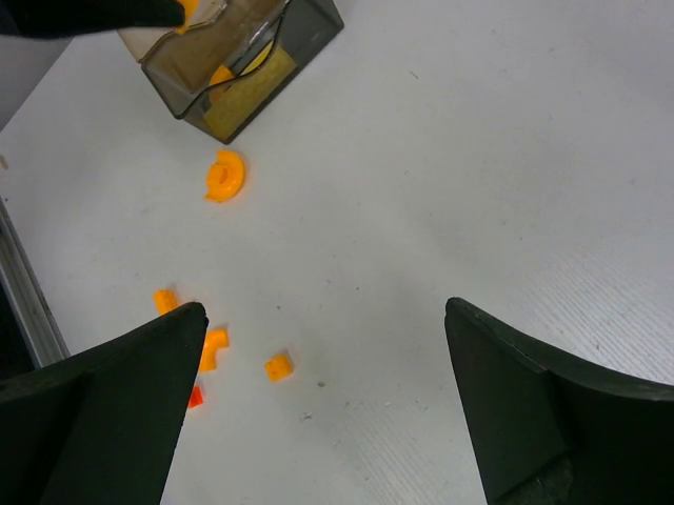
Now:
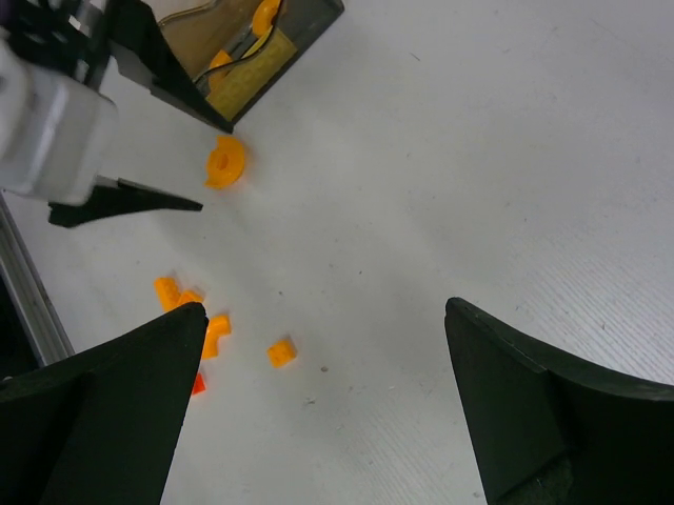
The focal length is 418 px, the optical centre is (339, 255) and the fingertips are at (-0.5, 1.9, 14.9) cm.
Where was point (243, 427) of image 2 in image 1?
[241, 441]
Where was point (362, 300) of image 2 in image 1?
[359, 315]
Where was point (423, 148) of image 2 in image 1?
[421, 164]
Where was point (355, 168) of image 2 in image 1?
[354, 183]
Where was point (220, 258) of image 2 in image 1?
[219, 271]
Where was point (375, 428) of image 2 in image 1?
[371, 444]
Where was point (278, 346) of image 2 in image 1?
[276, 361]
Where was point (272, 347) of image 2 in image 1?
[270, 362]
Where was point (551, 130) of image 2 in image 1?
[546, 149]
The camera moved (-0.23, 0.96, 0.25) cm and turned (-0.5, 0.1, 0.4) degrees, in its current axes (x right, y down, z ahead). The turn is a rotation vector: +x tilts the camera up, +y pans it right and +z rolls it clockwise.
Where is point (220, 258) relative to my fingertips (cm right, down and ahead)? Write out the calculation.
In image 1: (219, 271)
Lens distortion: small, but the point shifts too little to triangulate reliably
Estimated depth ~ 36.7 cm
Right of the camera = (x - centre x) * depth / focal length = (220 - 339) * 36.7 / 418 = -10.4 cm
Down from the camera = (y - centre y) * depth / focal length = (258 - 255) * 36.7 / 418 = 0.3 cm
Offset = (right, down, depth) - fingertips = (-10.4, 0.3, 36.7) - (-0.5, 1.9, 14.9) = (-9.9, -1.6, 21.8) cm
Would closing now pinch that exact spot? no
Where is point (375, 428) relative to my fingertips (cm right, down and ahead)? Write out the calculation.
In image 1: (371, 444)
Lens distortion: small, but the point shifts too little to triangulate reliably
Estimated depth ~ 29.3 cm
Right of the camera = (x - centre x) * depth / focal length = (375 - 339) * 29.3 / 418 = 2.5 cm
Down from the camera = (y - centre y) * depth / focal length = (428 - 255) * 29.3 / 418 = 12.1 cm
Offset = (right, down, depth) - fingertips = (2.5, 12.1, 29.3) - (-0.5, 1.9, 14.9) = (3.0, 10.2, 14.4) cm
Would closing now pinch that exact spot? no
